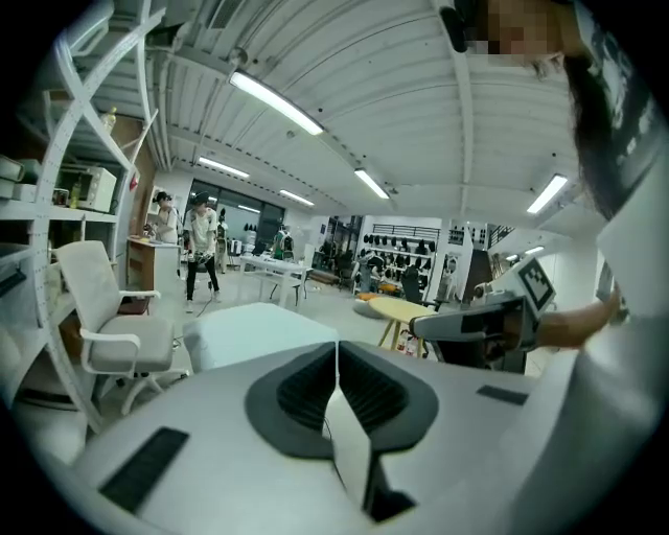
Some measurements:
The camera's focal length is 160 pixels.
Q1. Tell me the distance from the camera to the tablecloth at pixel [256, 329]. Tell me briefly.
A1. About 0.590 meters from the camera.

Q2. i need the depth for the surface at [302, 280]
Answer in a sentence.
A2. It's about 2.206 meters away.

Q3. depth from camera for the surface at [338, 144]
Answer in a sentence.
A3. That's 2.230 meters.

